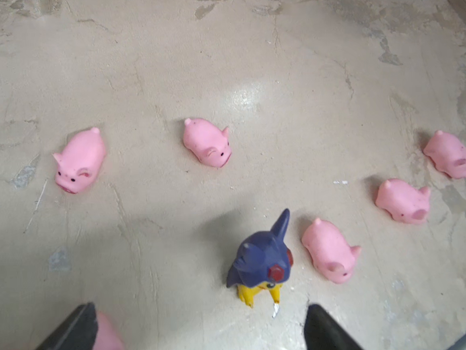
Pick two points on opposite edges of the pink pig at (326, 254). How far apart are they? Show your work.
True size ≈ 3.3 cm
Edge pixels: (315, 268), (342, 236)
Apparent size = √((342 - 315)² + (268 - 236)²) = 42 px
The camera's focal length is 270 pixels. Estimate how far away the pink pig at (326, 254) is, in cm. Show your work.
Distance = focal length × true size / apparent size = 270 × 3.3 / 42 = 21.2 cm
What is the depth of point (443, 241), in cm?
25.8
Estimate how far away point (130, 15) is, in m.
0.303
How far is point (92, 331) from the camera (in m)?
0.090
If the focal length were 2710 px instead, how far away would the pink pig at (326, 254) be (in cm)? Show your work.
Distance = focal length × true size / apparent size = 2710 × 3.3 / 42 = 212.9 cm
